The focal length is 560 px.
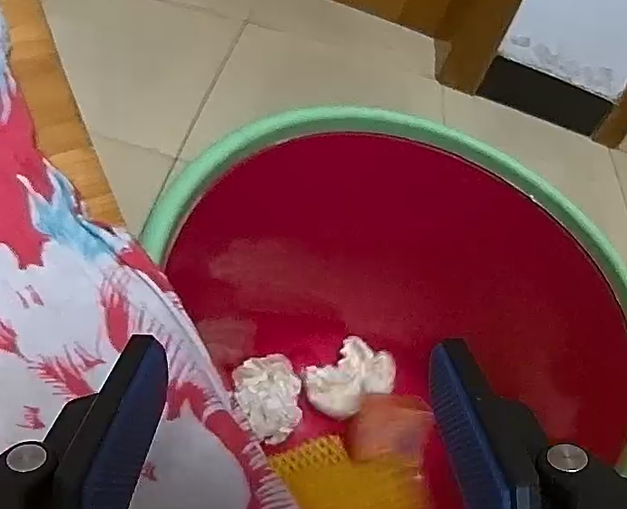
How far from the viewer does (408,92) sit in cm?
123.5

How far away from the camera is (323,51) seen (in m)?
1.25

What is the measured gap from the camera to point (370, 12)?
1405 mm

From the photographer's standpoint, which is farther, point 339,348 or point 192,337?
point 339,348

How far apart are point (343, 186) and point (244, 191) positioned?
0.07m

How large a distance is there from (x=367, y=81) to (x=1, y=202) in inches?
44.47

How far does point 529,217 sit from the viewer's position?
0.31 m

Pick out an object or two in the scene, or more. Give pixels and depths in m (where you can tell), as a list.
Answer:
- yellow foam net [362, 499]
- orange box [389, 426]: 0.410 m

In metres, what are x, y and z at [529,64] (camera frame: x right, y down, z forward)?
(0.520, -0.444, 1.216)

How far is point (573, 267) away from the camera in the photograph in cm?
29.1

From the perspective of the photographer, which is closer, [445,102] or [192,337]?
[192,337]

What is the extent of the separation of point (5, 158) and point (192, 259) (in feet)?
0.34

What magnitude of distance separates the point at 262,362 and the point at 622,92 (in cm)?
123.1

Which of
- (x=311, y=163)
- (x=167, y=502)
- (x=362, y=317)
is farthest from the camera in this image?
(x=362, y=317)

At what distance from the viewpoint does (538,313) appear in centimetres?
32.1

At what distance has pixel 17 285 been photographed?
16.9cm

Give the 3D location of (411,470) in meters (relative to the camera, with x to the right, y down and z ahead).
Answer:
(0.074, 0.165, 0.400)

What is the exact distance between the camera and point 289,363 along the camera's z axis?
0.44 meters
